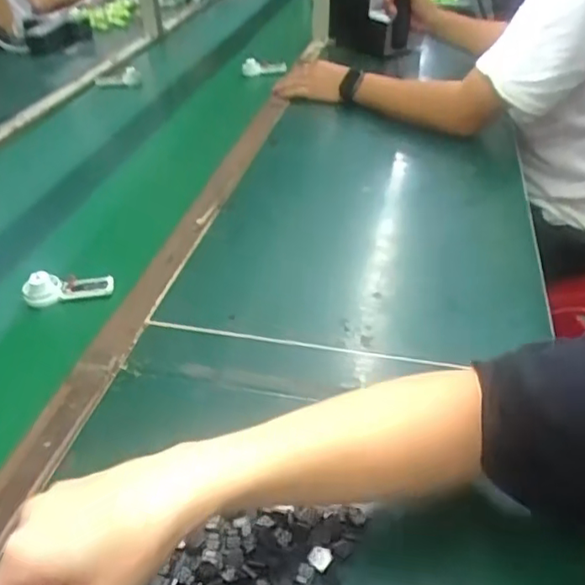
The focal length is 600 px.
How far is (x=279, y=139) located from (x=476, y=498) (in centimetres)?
63.7

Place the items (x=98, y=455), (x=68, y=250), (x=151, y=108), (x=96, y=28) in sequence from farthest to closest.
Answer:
(x=96, y=28) → (x=151, y=108) → (x=68, y=250) → (x=98, y=455)

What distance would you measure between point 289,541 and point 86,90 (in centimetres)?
98.8

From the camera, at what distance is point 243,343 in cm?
57.2

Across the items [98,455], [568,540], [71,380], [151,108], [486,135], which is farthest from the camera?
[151,108]

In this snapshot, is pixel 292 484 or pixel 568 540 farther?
pixel 568 540

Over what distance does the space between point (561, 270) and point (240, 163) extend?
0.622 meters

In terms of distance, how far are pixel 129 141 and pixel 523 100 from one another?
2.419ft

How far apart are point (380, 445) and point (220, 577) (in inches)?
5.49

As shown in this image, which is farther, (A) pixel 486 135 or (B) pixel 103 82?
(B) pixel 103 82

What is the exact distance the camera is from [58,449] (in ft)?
1.583

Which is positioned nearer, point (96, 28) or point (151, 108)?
point (151, 108)

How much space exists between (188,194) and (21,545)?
0.958 meters

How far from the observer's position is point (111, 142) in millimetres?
1171

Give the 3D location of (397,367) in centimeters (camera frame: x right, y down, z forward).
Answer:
(9.7, 6.9, 54.9)

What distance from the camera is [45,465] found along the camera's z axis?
0.472 metres

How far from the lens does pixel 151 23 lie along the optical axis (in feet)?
4.710

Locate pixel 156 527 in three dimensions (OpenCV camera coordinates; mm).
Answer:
(-70, 121, 308)

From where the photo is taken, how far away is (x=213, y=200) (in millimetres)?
795

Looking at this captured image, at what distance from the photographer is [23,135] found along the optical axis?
3.446ft

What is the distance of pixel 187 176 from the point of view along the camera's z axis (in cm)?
119.8

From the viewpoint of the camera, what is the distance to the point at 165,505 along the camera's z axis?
0.314 metres

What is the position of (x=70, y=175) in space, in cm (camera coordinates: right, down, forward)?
(-41.1, -21.7, 110.2)
